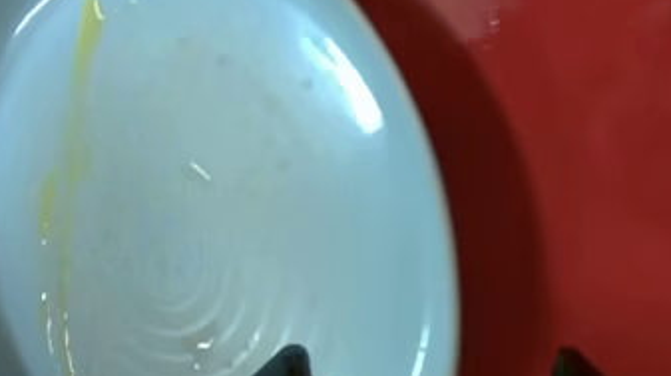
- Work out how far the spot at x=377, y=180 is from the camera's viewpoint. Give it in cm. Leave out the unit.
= 14.9
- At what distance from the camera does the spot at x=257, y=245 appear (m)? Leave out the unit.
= 0.169
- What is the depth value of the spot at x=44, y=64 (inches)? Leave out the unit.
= 7.8
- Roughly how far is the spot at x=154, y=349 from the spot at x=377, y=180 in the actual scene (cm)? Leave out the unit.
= 8.8
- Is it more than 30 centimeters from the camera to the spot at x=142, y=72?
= No.
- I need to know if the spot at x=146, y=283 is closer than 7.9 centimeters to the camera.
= No.
